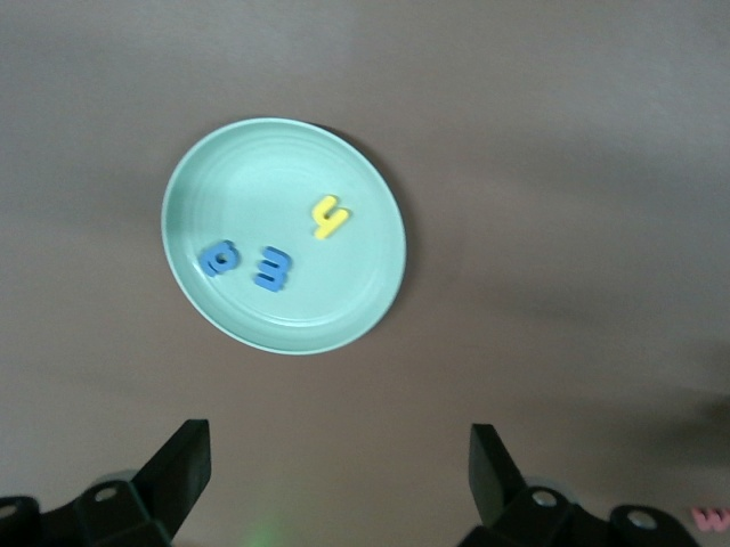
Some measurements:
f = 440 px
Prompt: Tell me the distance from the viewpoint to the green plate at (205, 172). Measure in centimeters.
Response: ~35.1 centimeters

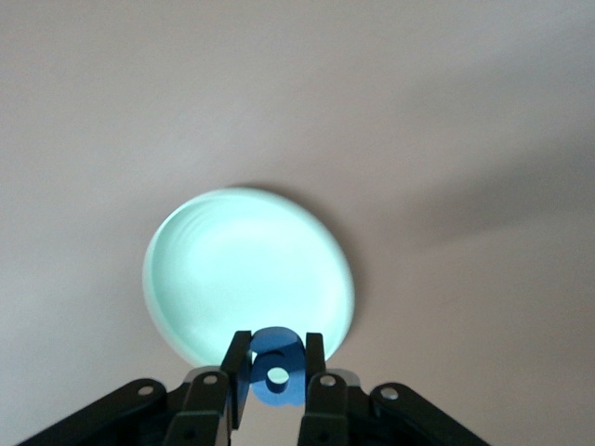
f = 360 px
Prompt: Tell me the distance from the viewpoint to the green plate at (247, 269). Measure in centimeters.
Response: ~35.0 centimeters

